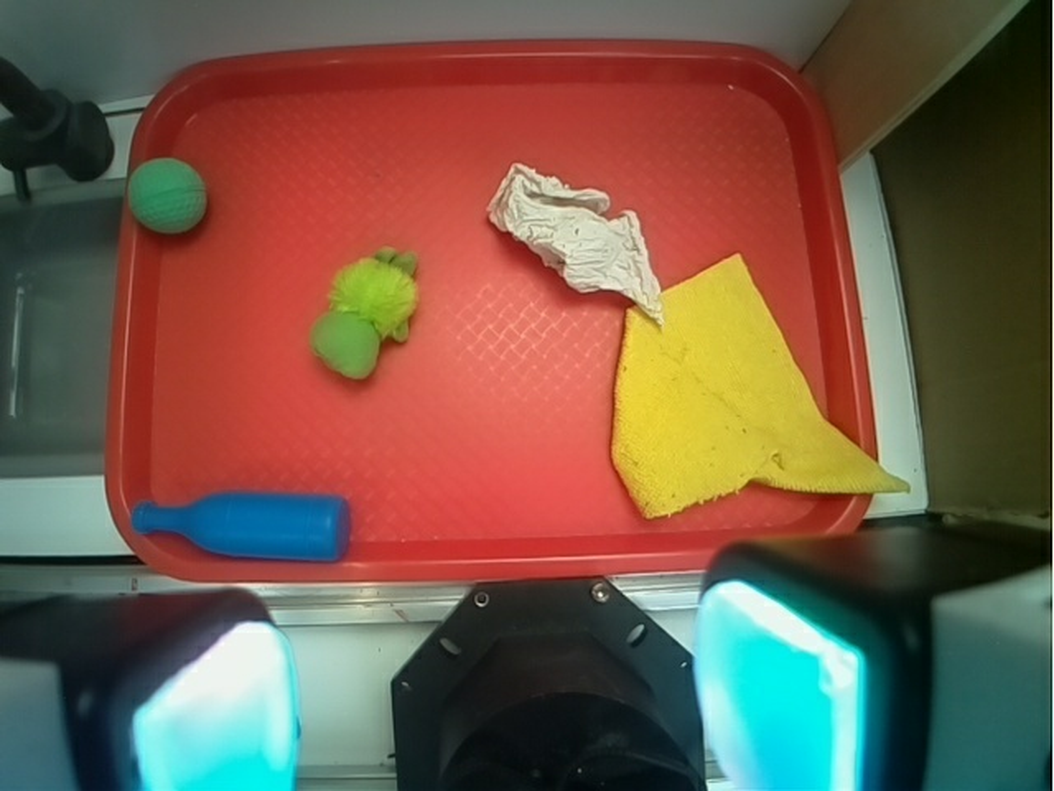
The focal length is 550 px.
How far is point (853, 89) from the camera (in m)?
0.266
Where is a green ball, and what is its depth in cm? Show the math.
Pixel: (167, 196)
Edge pixels: (127, 196), (206, 196)
Apparent span = 206 − 127 = 79 px
Physical span ≈ 4.0 cm
Distance from the camera = focal length × physical span ÷ apparent span = 550 × 4.0 ÷ 79 = 27.8 cm
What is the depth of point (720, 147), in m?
0.296
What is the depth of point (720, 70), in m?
0.294
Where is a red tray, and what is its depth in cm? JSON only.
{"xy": [496, 134], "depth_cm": 30.0}
